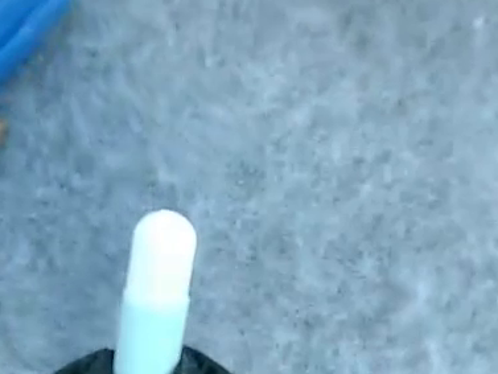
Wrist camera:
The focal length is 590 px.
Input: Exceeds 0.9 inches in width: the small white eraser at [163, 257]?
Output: no
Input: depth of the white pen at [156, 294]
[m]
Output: roughly 0.114 meters
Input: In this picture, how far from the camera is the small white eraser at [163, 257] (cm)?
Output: roughly 11.2 centimeters
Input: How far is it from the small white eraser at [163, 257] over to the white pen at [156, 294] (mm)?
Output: roughly 8 millimeters
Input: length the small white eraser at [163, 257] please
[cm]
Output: roughly 1.8 centimeters
